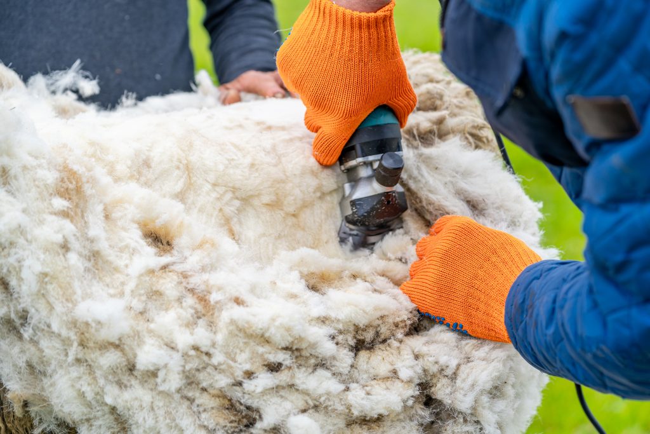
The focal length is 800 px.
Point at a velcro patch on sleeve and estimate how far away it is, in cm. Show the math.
Location: (605, 116)
Opposite edges: (567, 101), (640, 129)
Apparent size = sqrt((640 - 567)**2 + (129 - 101)**2) = 78 px
Real size ~ 5.5 cm
Depth = focal length * real size / apparent size = 800 * 5.5 / 78 = 56.4 cm
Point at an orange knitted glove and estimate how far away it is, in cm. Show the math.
Location: (466, 275)
Opposite edges: (464, 332), (469, 218)
Apparent size = sqrt((469 - 464)**2 + (332 - 218)**2) = 114 px
Real size ~ 10.9 cm
Depth = focal length * real size / apparent size = 800 * 10.9 / 114 = 76.5 cm
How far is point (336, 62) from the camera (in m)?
0.771
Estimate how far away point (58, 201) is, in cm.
68.1
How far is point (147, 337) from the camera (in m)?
0.670
